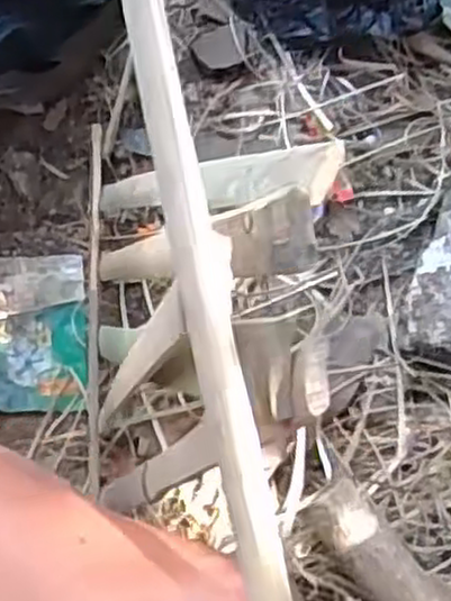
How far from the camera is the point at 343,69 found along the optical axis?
2.576ft

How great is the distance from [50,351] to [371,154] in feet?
1.128

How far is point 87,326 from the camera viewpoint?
0.712 meters

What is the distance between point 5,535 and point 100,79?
0.617 metres

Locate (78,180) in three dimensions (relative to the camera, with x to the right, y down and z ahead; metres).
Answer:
(-0.136, -0.111, 0.743)

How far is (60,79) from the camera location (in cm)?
75.2

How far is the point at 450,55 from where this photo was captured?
0.791m

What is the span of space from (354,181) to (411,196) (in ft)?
0.175

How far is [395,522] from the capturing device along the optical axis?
665 mm

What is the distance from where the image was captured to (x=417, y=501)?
66.5cm

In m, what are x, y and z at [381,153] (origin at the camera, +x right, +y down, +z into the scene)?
(0.143, -0.138, 0.771)

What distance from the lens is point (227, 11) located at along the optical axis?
2.613 feet

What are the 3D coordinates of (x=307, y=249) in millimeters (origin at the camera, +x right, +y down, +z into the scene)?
(22, -14, 228)

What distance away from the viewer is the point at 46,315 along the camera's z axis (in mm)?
709

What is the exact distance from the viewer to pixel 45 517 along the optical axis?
0.742 feet
